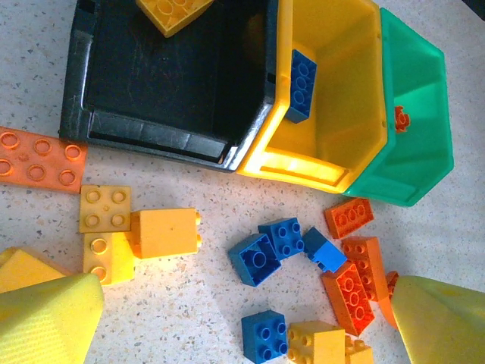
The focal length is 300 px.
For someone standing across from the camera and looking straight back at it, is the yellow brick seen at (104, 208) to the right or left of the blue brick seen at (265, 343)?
Right
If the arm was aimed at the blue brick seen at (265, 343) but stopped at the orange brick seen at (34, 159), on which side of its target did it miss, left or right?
Left
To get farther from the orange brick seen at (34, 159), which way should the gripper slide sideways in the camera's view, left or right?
Right
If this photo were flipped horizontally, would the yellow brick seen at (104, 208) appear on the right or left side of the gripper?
Right
